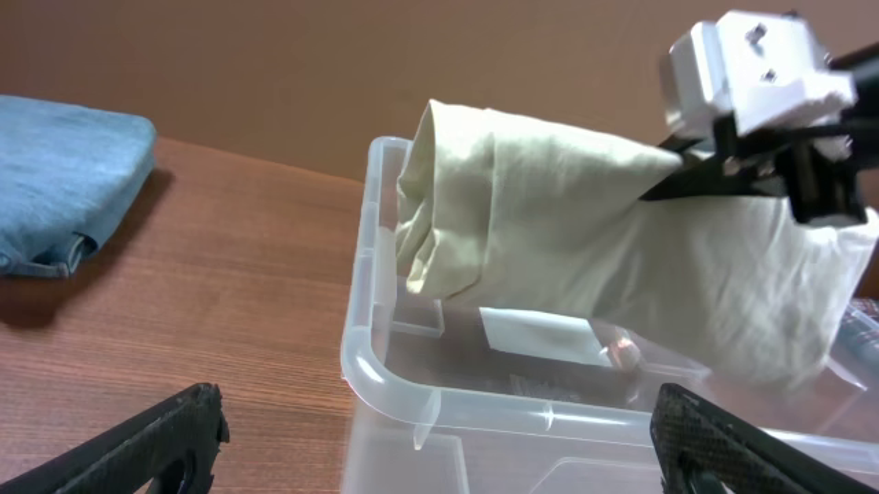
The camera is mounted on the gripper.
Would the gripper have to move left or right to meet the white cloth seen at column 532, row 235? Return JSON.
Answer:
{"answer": "right"}
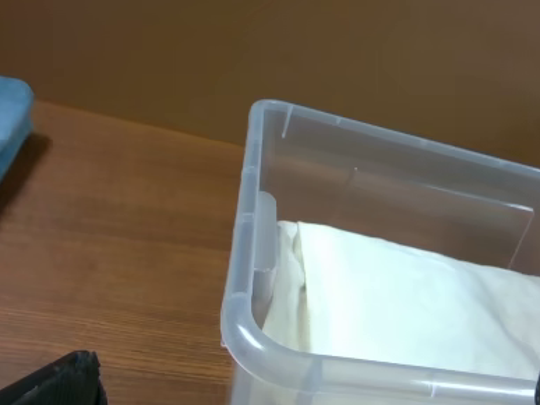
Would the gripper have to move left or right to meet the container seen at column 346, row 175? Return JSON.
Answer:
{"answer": "right"}
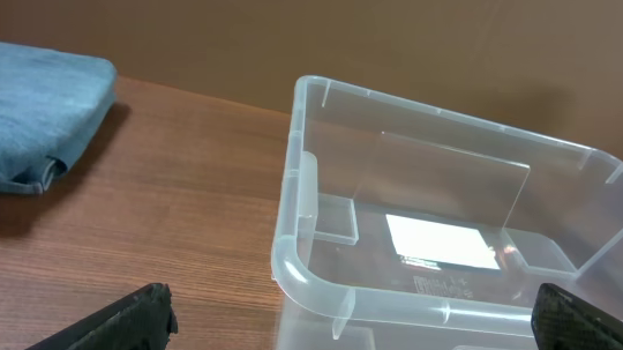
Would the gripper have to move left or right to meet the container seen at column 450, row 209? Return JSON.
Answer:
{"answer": "right"}
